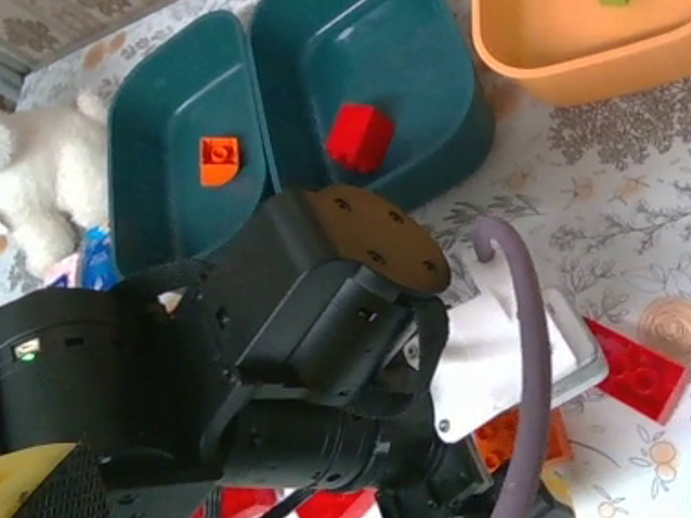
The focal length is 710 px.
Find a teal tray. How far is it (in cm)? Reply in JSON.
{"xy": [387, 20], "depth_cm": 60.3}
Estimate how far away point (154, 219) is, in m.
0.63
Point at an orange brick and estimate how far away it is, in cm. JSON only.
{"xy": [219, 159], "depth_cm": 61.9}
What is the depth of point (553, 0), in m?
0.51
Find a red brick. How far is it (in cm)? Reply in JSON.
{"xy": [360, 135], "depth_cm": 52.3}
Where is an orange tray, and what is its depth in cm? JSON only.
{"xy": [606, 81], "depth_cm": 43.0}
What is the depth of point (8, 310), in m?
0.23
